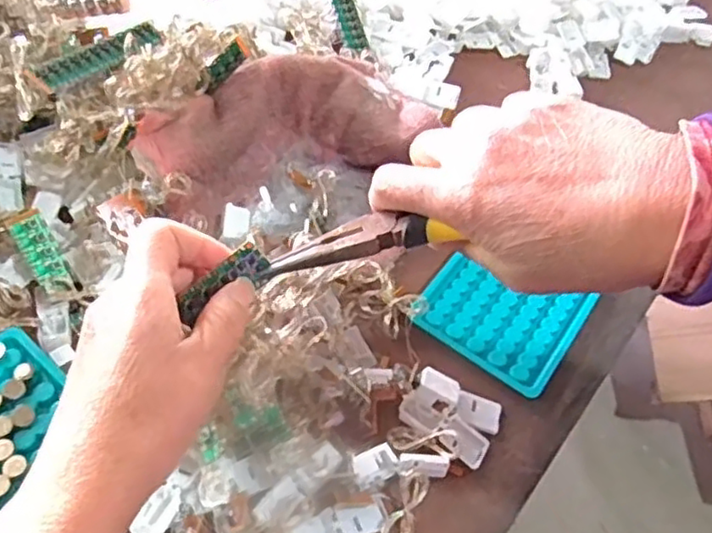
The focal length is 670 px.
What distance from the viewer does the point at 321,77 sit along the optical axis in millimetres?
498

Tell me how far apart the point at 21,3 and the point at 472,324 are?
15.35 inches

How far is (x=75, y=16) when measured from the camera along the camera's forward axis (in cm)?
51.4

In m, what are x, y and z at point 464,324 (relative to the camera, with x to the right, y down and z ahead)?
(0.072, 0.039, 0.452)

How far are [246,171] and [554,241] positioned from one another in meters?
0.266

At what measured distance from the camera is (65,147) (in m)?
0.432

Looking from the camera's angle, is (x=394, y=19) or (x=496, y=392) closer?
(x=496, y=392)

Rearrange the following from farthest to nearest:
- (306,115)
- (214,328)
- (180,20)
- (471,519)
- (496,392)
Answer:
1. (180,20)
2. (306,115)
3. (496,392)
4. (471,519)
5. (214,328)

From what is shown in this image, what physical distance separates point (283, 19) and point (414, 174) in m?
0.391

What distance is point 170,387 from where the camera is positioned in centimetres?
25.4

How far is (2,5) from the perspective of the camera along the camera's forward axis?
45.8 cm

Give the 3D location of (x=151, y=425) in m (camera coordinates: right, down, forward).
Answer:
(-0.076, 0.059, 0.248)

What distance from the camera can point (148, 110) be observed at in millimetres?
420

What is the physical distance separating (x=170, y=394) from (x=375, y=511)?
16.3cm

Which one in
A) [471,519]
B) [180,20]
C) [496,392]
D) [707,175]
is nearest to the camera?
[707,175]

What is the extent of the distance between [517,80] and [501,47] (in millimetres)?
50

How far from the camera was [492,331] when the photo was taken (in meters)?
0.449

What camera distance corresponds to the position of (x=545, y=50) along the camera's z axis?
63.3cm

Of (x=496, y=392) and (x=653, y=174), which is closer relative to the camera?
(x=653, y=174)

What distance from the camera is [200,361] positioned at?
26.6 centimetres

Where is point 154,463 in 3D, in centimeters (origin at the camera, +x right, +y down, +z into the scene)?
(-7.4, 7.3, 24.7)

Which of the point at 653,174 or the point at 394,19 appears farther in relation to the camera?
the point at 394,19

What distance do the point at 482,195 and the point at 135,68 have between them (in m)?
0.267
